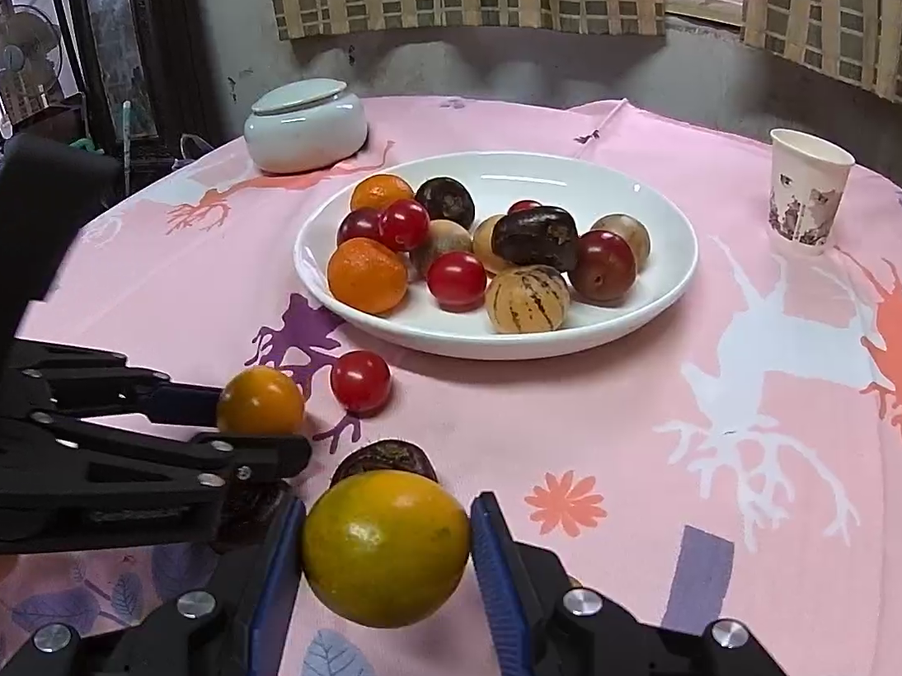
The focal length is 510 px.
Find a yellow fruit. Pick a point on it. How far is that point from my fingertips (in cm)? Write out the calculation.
Where the fingertips would meet: pixel (396, 519), depth ≈ 12.9 cm
Yellow fruit: pixel (387, 542), depth ≈ 10.2 cm
Forward = object depth - fingertip depth = 10.2 - 12.9 = -2.7 cm
Right of the fingertips ≈ -0.2 cm
Down from the fingertips ≈ -0.3 cm
Distance = sqrt(forward^2 + right^2 + down^2) = sqrt((-2.7)^2 + (-0.2)^2 + (-0.3)^2) = 2.7 cm
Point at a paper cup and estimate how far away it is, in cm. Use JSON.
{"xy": [799, 218], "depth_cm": 26.9}
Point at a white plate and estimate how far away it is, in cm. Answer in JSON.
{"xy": [588, 189], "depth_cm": 34.9}
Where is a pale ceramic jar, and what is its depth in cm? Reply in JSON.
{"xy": [304, 125], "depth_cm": 47.0}
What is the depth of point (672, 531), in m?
0.169
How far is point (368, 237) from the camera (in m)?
0.300
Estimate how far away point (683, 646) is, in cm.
6.7
